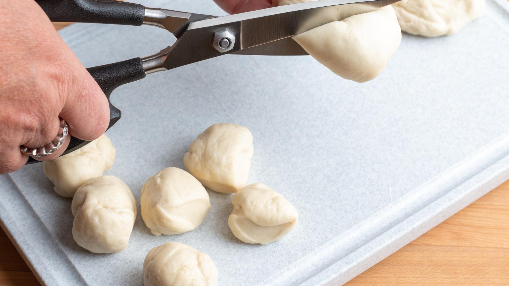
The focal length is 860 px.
The physical length of the silver ring seen at x=49, y=145 comes to roughly 22mm.
